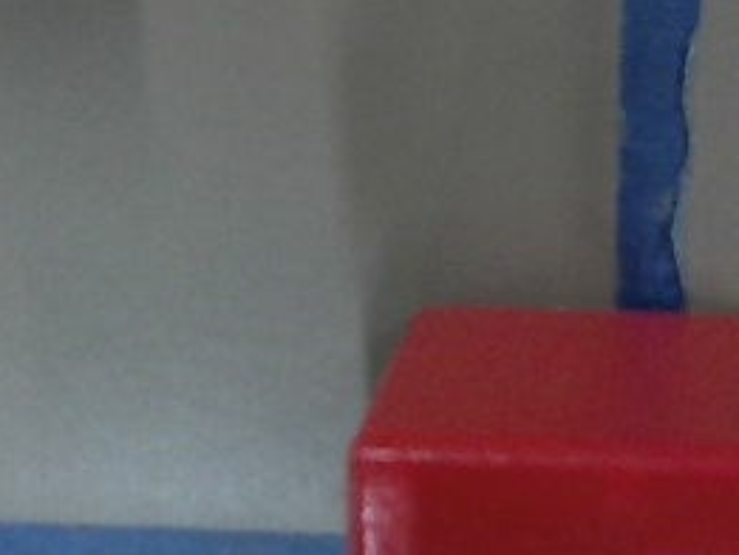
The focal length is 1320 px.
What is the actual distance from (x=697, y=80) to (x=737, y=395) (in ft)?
0.14

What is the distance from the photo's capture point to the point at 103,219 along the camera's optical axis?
0.589 ft

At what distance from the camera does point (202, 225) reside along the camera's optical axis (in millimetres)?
178

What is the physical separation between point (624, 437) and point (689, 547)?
0.040 ft

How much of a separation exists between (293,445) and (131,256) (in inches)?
1.33

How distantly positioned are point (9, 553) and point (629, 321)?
9.5 cm

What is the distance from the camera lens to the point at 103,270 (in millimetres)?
182

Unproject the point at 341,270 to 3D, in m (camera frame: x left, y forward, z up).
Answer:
(0.004, 0.176, 0.001)

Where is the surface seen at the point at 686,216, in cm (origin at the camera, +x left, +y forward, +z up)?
(-4.1, 16.6, 0.8)

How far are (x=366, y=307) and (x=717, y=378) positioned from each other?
0.05m

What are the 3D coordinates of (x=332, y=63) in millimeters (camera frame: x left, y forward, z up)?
(5, 169, 27)

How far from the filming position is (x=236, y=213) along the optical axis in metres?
0.18

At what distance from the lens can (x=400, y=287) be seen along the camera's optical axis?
0.575ft

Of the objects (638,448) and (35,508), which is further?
(35,508)

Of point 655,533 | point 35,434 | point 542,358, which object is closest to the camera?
point 655,533

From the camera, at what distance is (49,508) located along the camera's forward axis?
0.631ft

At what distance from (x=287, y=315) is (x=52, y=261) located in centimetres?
3.3

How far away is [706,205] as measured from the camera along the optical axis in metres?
0.17

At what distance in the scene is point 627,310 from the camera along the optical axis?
0.560 feet

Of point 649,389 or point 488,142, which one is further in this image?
point 488,142

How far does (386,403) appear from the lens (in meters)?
0.14

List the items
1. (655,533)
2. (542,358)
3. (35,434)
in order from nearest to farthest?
(655,533) < (542,358) < (35,434)

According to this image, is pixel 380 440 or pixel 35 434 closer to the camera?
pixel 380 440
